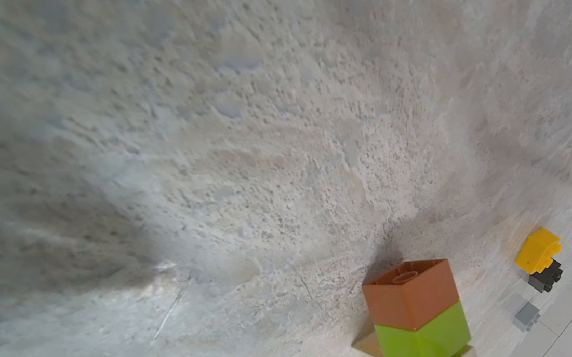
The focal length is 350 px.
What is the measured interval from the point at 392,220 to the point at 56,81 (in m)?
0.119

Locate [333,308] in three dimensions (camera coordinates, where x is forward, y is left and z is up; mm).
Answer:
(155, -22, -57)

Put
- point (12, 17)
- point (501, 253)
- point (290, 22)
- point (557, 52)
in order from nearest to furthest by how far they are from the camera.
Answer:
point (12, 17) → point (290, 22) → point (557, 52) → point (501, 253)

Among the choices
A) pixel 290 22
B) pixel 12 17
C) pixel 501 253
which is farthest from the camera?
pixel 501 253

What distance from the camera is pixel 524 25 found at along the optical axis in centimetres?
13.3

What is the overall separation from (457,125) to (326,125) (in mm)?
71

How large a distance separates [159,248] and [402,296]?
9.0 cm

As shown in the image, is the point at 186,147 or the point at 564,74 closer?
the point at 186,147

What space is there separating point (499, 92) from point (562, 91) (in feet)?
0.236

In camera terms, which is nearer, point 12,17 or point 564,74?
point 12,17

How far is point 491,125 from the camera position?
156 millimetres

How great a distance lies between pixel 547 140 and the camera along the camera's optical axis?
7.89 inches

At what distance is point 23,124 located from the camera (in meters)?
0.073

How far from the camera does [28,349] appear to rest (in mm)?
92

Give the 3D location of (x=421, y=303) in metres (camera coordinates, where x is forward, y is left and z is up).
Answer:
(0.132, -0.055, -0.049)

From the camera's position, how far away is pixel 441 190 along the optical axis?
15.8 cm

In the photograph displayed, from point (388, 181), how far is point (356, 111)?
37mm

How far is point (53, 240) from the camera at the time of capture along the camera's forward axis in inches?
3.31

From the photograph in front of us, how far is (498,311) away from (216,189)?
15.41 inches

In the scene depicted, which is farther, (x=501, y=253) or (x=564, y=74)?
(x=501, y=253)

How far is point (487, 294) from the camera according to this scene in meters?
0.294

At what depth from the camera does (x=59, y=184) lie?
0.263 feet

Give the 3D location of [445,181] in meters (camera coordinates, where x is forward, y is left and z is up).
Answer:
(0.157, -0.077, -0.002)
